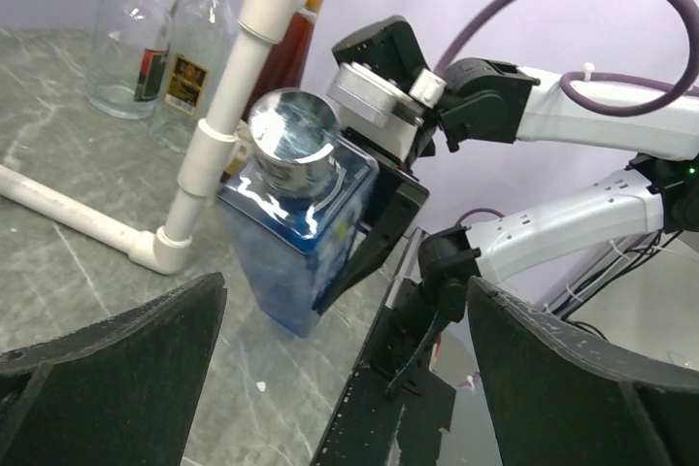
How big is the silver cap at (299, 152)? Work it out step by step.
Real span ≈ 4.2 cm
Opposite edges: (284, 89), (310, 193)
Span in the image = √((310 − 284)² + (193 − 89)²) = 107 px
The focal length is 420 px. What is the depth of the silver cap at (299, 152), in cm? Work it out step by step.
Depth = focal length × real span ÷ span in the image = 420 × 4.2 ÷ 107 = 16.5 cm
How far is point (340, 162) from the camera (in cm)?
19.1
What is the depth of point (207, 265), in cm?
47.2
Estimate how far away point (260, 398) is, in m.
0.383
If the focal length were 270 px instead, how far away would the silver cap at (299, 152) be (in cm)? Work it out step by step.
Depth = focal length × real span ÷ span in the image = 270 × 4.2 ÷ 107 = 10.6 cm
